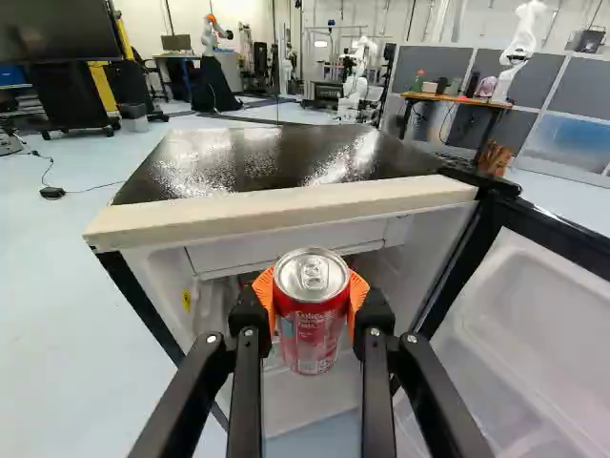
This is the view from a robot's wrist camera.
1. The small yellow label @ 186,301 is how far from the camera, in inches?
About 12.6 inches
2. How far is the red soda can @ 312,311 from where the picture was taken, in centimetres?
About 15.8 centimetres
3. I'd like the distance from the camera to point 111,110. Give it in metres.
About 3.708 metres
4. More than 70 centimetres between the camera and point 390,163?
No
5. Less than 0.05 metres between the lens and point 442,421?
No
